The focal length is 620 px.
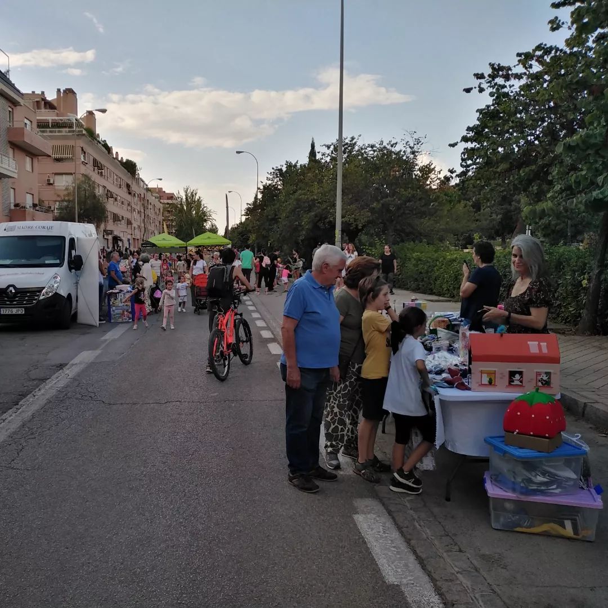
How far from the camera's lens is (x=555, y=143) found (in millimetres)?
14438

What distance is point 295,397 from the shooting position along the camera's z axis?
4.46 m

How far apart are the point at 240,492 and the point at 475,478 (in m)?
1.86

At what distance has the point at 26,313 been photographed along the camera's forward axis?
12555mm

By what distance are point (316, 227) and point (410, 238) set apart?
39.1 ft

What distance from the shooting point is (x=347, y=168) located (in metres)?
33.8

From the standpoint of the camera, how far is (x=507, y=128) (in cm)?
1463

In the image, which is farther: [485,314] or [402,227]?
[402,227]

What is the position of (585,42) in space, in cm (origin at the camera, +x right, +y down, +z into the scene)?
(486, -452, 1064)

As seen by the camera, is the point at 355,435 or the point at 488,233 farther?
the point at 488,233

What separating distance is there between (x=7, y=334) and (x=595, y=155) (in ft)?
36.7

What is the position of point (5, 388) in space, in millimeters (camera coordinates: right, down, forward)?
(-3711, 1046, 7652)

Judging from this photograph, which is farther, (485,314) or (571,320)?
(571,320)

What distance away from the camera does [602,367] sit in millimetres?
8406

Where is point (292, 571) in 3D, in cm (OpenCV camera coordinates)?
(-6, 141, 326)

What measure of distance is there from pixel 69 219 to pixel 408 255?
4023 cm

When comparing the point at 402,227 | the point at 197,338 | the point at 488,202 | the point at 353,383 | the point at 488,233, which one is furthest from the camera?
the point at 488,233

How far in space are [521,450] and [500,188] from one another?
43.9 ft

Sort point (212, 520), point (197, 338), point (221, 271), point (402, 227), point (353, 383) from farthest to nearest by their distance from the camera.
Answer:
point (402, 227) → point (197, 338) → point (221, 271) → point (353, 383) → point (212, 520)

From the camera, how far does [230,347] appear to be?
27.9 ft

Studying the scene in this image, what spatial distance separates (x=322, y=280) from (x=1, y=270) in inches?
439

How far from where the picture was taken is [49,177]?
65000mm

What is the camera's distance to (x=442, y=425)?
166 inches
